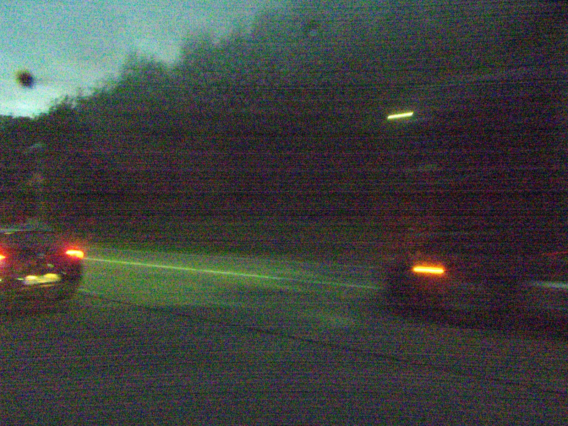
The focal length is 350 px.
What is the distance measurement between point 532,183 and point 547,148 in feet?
1.48

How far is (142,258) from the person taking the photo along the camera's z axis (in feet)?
48.0

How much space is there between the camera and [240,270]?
36.6 feet

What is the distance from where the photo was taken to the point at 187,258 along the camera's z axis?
1495 centimetres

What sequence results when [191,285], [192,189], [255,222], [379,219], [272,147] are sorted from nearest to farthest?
[191,285] < [379,219] < [255,222] < [272,147] < [192,189]

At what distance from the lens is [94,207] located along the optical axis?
3930 cm

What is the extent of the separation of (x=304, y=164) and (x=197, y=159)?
1178cm

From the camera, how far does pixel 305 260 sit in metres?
13.9

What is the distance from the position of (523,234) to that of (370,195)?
15.9 metres

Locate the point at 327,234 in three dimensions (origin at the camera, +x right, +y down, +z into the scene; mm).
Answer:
(2319, 1080, 18458)

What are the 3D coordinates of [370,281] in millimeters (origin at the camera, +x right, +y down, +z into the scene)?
(2245, 1721, 8998)

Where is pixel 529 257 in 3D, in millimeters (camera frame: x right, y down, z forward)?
(3248, 571, 4556)

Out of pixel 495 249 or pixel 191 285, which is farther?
pixel 191 285

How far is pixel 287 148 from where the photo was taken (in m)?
27.8

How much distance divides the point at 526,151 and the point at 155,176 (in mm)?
37049

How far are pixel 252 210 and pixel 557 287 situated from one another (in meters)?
22.4

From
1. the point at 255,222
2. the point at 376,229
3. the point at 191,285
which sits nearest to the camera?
the point at 191,285

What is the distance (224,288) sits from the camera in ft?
26.7

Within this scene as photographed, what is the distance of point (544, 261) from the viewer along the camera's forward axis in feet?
14.8

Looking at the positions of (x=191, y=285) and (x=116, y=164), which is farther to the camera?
(x=116, y=164)

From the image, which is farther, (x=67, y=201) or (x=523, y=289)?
(x=67, y=201)

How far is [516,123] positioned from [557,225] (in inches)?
56.7

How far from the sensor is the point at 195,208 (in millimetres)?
31775
